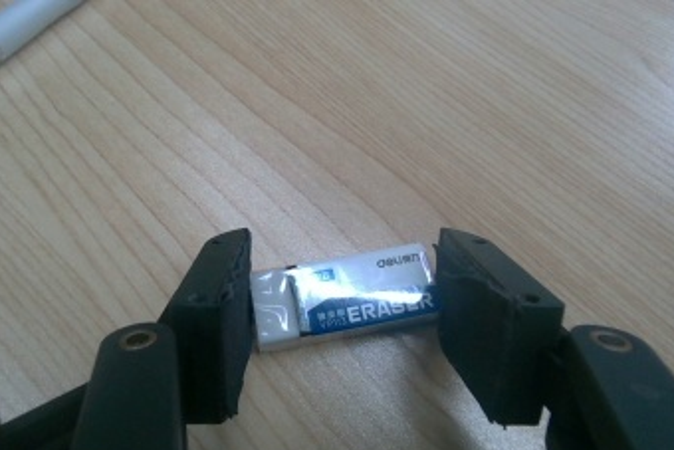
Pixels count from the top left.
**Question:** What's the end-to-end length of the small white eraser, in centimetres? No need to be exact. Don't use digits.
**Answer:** Four centimetres

